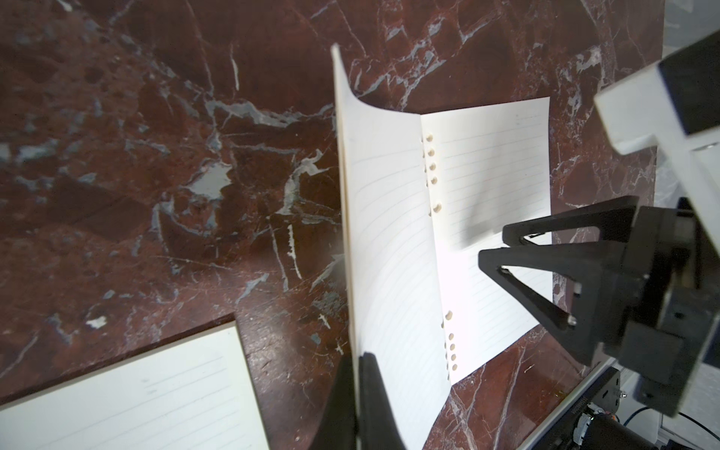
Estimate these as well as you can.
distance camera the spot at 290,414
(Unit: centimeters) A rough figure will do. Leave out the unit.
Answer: 16
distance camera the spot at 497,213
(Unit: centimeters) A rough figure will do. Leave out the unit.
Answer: 22
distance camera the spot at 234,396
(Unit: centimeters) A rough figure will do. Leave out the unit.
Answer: 14
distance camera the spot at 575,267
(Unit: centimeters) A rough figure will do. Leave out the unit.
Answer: 13
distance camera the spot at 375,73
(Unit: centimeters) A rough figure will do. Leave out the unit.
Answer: 16
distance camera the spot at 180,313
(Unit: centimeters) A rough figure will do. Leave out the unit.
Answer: 13
